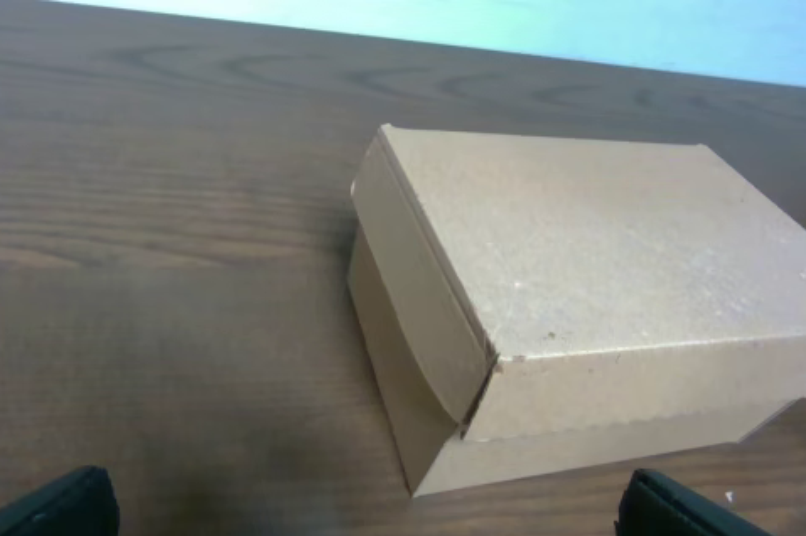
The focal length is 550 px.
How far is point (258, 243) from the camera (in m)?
0.331
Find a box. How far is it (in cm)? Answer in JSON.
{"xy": [604, 309], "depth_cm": 18.7}
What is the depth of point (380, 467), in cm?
24.6
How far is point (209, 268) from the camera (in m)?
0.309
